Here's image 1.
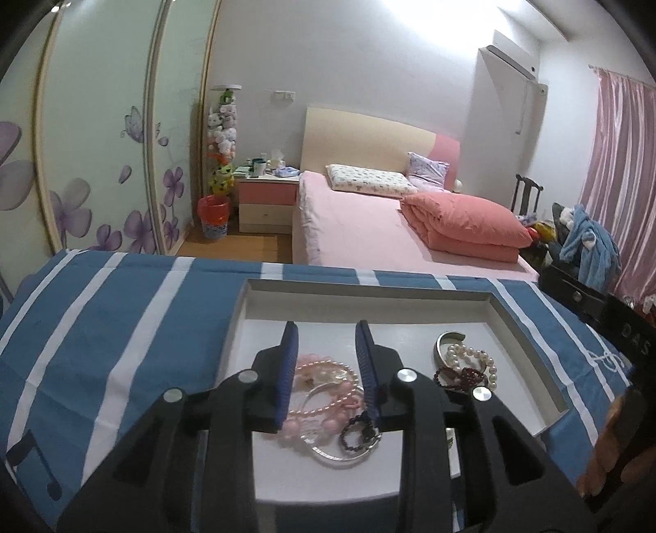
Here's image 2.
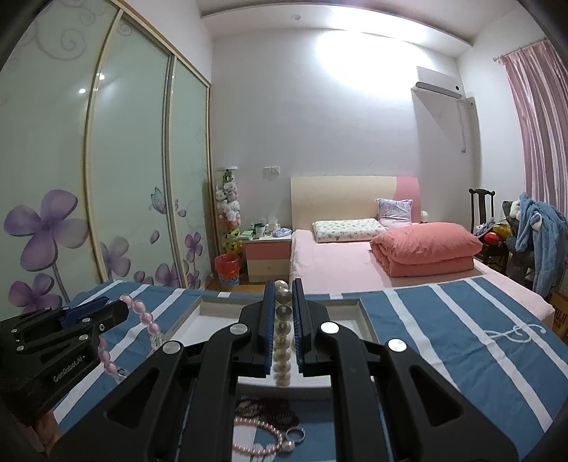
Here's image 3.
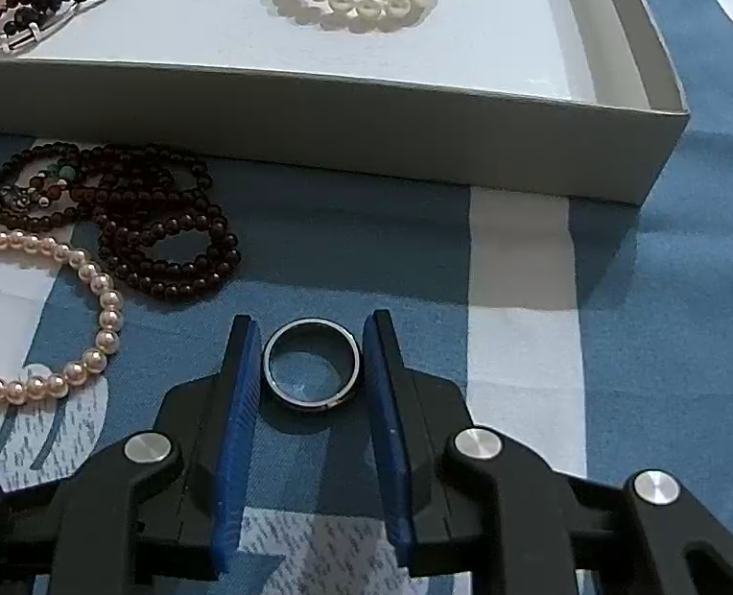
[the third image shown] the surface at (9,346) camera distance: 0.13 m
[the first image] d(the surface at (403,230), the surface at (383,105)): 1.28 m
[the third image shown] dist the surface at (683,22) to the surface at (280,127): 0.18 m
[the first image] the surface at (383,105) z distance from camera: 1.78 m
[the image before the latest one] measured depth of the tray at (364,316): 0.34 m
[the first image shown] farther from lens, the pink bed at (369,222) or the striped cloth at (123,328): the pink bed
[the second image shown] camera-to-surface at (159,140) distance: 1.35 m
